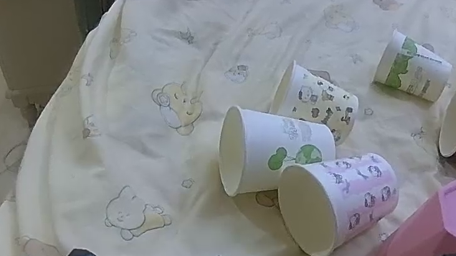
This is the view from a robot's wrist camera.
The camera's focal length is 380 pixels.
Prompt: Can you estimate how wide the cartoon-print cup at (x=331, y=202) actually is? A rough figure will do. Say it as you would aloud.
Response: Six centimetres.

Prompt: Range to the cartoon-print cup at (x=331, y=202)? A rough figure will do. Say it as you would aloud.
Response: Twenty-four centimetres.

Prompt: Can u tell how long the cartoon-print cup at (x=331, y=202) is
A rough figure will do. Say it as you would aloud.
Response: Nine centimetres.

